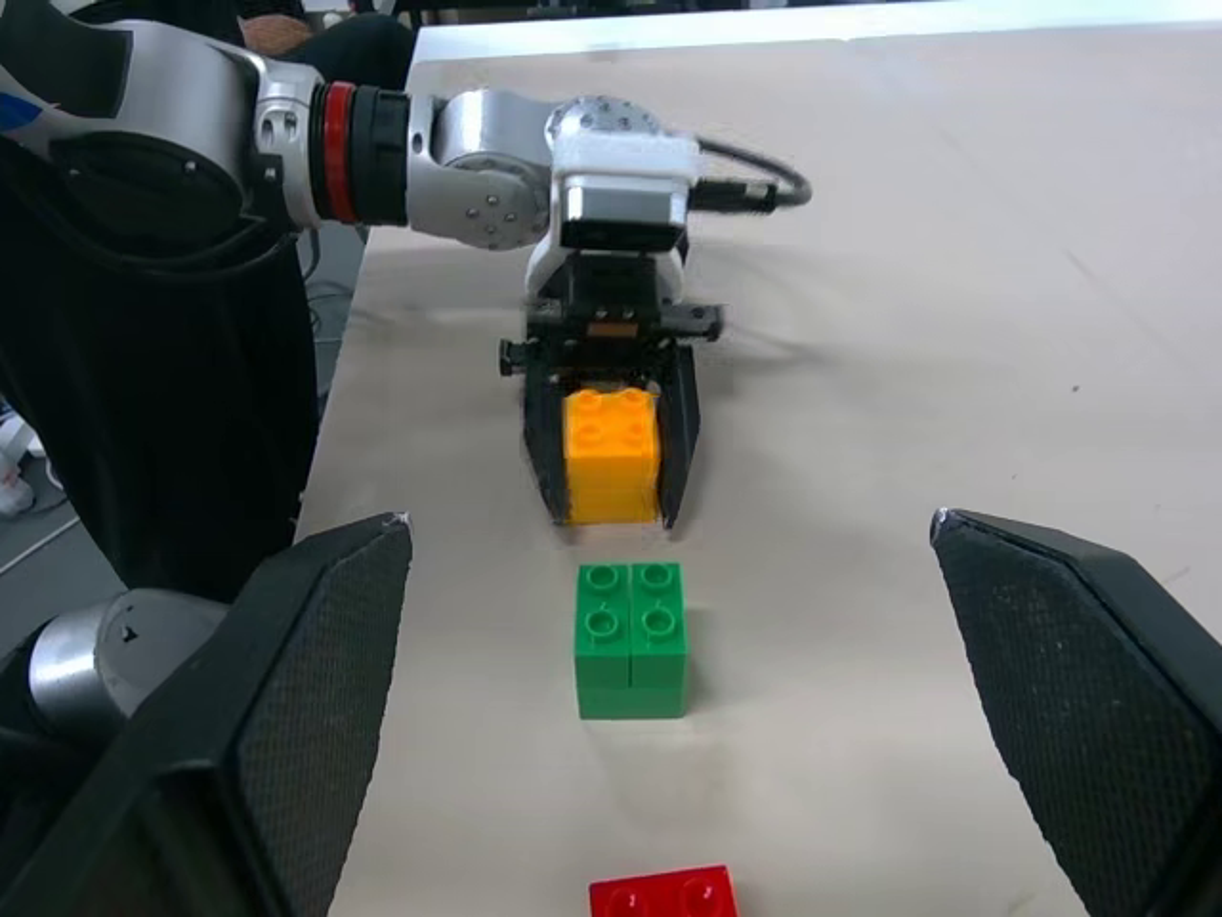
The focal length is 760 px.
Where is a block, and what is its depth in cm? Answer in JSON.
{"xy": [646, 889], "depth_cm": 16.3}
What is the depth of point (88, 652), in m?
0.364
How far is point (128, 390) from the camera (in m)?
0.666
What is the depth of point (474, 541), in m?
0.273
